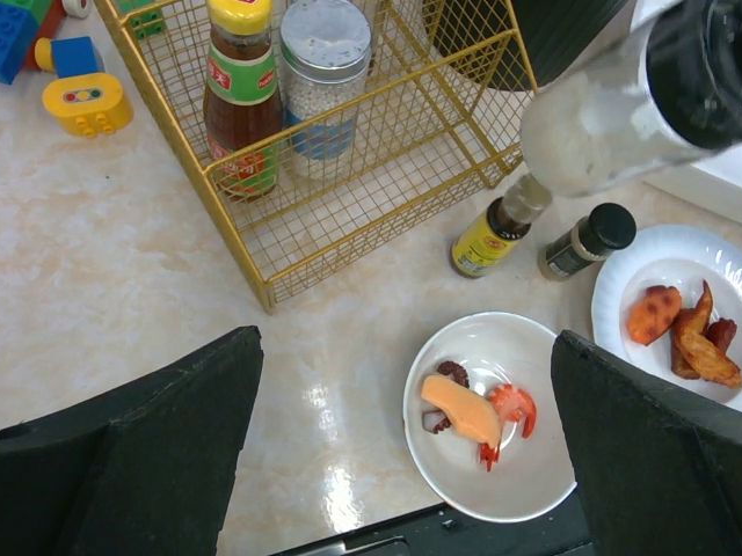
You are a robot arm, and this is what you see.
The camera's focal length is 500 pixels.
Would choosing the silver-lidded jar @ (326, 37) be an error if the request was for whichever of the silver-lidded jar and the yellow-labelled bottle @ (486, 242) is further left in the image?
No.

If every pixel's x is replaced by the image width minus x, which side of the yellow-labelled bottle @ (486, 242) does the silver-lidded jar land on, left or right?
Right.

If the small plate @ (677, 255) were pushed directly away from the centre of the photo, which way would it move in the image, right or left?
Right.

